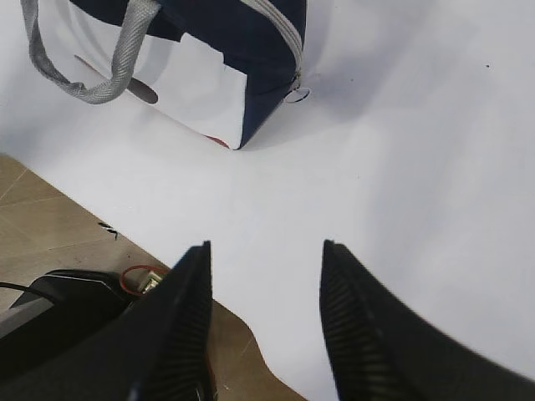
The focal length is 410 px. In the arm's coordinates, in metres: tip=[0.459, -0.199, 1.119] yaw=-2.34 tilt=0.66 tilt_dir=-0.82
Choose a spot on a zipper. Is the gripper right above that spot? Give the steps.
Zipper: pixel (276, 14)
Going straight down, the gripper lands at: (248, 279)
Error right in the image ≈ 0.019 m
Error up in the image ≈ 0.192 m
Image right, in the arm's axes = (cos(yaw), sin(yaw)) = (cos(-2.34), sin(-2.34)) = (-0.696, -0.718)
Image up, in the arm's axes = (-sin(yaw), cos(yaw)) = (0.718, -0.696)
Move = error right × image right + error up × image up = 0.019 × (-0.696, -0.718) + 0.192 × (0.718, -0.696) = (0.125, -0.147) m
New position = tip + move = (0.459, -0.199) + (0.125, -0.147) = (0.584, -0.346) m
Distance to move = √(0.125² + (-0.147)²) = 0.193 m
Lined up (within 0.02 m)? 0.193 ≥ 0.02, so no
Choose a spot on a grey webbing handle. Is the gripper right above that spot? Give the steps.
Grey webbing handle: pixel (142, 12)
Going straight down, the gripper lands at: (248, 279)
Error right in the image ≈ -0.074 m
Error up in the image ≈ 0.177 m
Image right, in the arm's axes = (cos(yaw), sin(yaw)) = (cos(-2.34), sin(-2.34)) = (-0.696, -0.718)
Image up, in the arm's axes = (-sin(yaw), cos(yaw)) = (0.718, -0.696)
Move = error right × image right + error up × image up = -0.074 × (-0.696, -0.718) + 0.177 × (0.718, -0.696) = (0.179, -0.070) m
New position = tip + move = (0.459, -0.199) + (0.179, -0.070) = (0.638, -0.269) m
Distance to move = √(0.179² + (-0.070)²) = 0.192 m
Lined up (within 0.02 m)? 0.192 ≥ 0.02, so no
